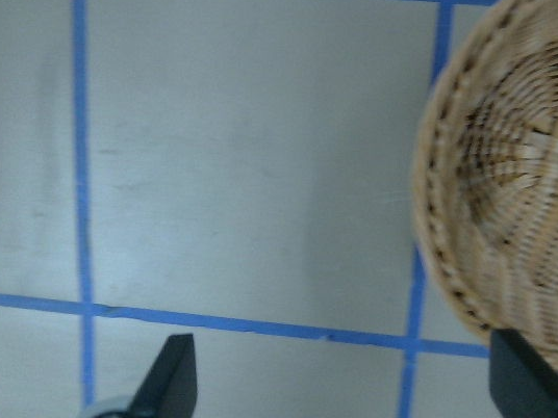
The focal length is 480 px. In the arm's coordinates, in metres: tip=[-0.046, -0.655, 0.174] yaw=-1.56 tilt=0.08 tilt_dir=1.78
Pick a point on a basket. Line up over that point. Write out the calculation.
Basket: at (525, 171)
Where the gripper would land: (342, 226)
Error right in the picture ≈ 0.113 m
Error up in the picture ≈ 0.039 m
Picture right, in the arm's axes = (cos(yaw), sin(yaw)) = (cos(-1.56), sin(-1.56)) = (0.011, -1.000)
Picture up, in the arm's axes = (-sin(yaw), cos(yaw)) = (1.000, 0.011)
Move = error right * picture right + error up * picture up = 0.113 * (0.011, -1.000) + 0.039 * (1.000, 0.011) = (0.040, -0.113) m
New position = tip + move = (-0.046, -0.655) + (0.040, -0.113) = (-0.006, -0.768) m
Length of the move = sqrt(0.040^2 + (-0.113)^2) = 0.120 m
Lined up before the move (within 0.02 m)? 0.120 >= 0.02, so no
